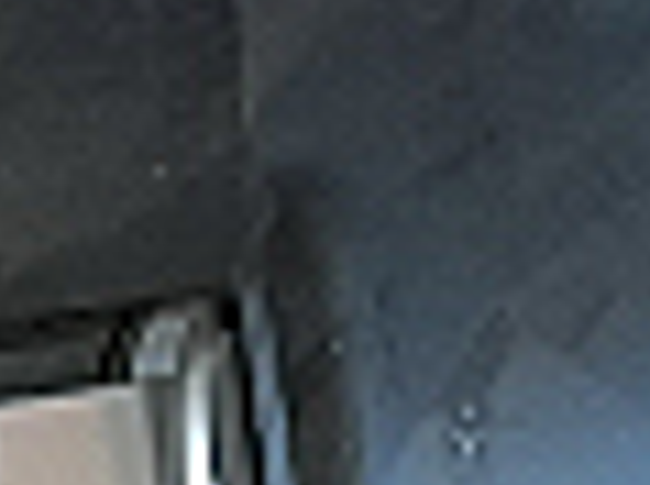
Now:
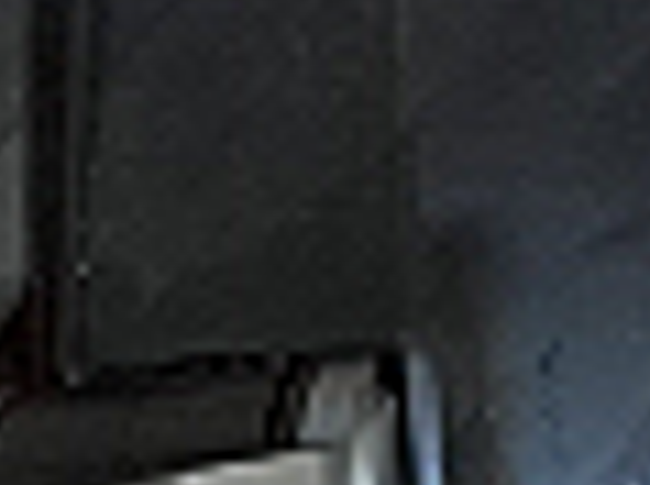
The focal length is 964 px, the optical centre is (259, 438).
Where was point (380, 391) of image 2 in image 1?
[215, 330]
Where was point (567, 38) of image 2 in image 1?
out of view
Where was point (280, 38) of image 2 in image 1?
out of view
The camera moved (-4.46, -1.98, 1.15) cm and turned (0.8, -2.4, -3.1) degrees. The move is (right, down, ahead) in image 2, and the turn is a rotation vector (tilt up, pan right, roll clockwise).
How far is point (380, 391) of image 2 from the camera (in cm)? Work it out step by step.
Same point in image 1: (215, 330)
Lens distortion: small
Corrected for the turn = (215, 330) rotated by (-0.8, 2.4, 3.1) degrees = (261, 343)
Shift in x = 261 - 380 = -119 px
Pixels from centre = 261 - 259 = 2 px
Depth = (focal length * move right - pixels from centre * move ahead) / shift = (964 * (-4.46) - 2 * 1.15) / (-119) = (-4299.44 - 2.3) / (-119) = -4301.74 / (-119) = 36.1 cm
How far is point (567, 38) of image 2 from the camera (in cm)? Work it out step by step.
Same point in image 1: out of view, so can't triangulate
Depth by eye: about 38.9 cm
